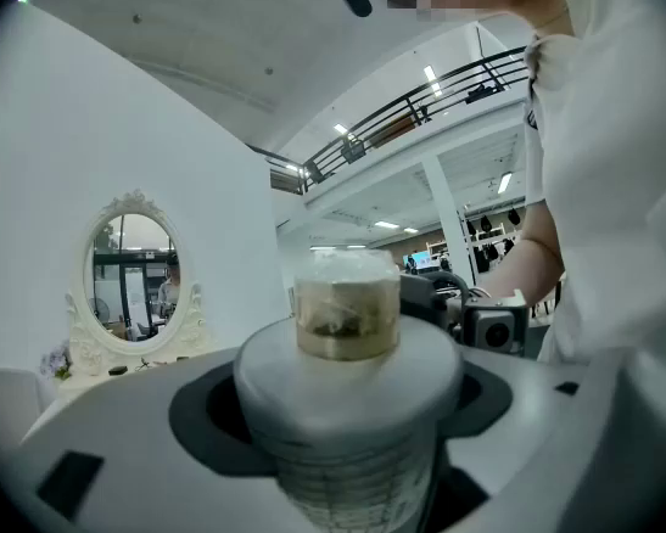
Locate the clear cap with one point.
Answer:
(345, 317)

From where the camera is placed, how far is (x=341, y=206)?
3.424 meters

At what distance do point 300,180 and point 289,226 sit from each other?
1.039 meters

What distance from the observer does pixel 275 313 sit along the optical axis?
3.542ft

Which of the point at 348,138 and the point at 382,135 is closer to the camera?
the point at 382,135

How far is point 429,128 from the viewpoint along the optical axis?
1832mm

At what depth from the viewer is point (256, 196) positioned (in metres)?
1.111

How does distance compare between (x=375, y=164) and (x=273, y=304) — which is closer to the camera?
(x=273, y=304)

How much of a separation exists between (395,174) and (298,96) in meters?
3.272

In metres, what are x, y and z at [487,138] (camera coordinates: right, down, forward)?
(1.974, -1.613, 1.551)

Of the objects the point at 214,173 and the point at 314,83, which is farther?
the point at 314,83

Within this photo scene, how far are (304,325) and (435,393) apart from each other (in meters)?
0.060

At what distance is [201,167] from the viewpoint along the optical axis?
82.3 centimetres

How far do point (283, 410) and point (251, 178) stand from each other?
1.330 meters

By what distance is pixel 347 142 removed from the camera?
294.5 centimetres

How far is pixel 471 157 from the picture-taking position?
2.000m

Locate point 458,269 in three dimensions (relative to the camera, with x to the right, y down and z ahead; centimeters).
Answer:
(144.2, 5.8, 185.4)

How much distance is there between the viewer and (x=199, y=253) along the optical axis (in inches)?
31.03
